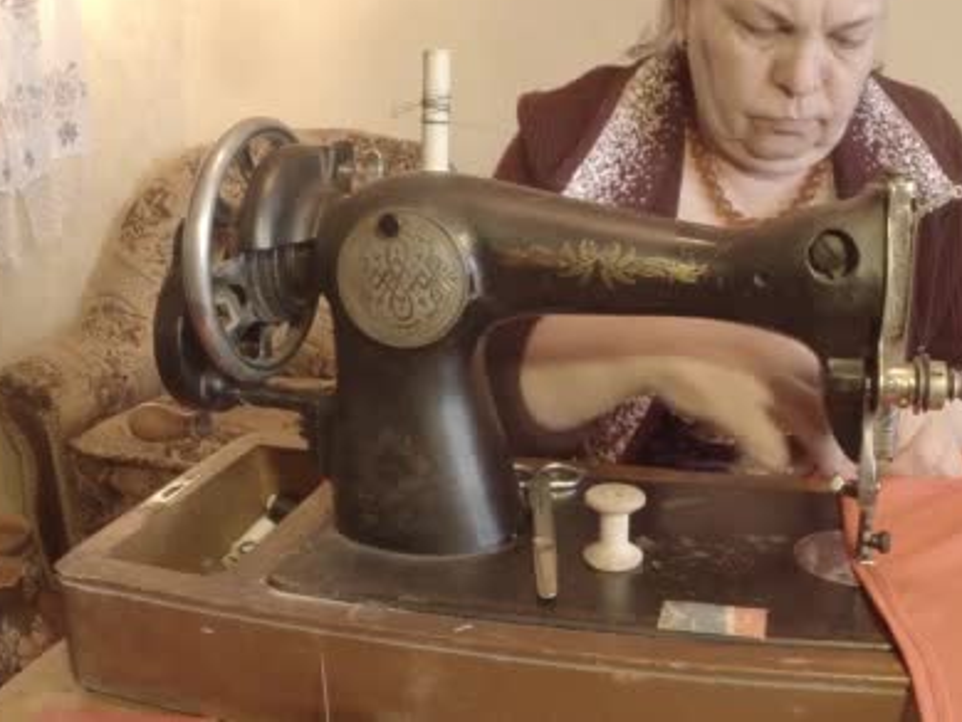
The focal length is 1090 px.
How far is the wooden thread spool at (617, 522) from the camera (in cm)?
81.9
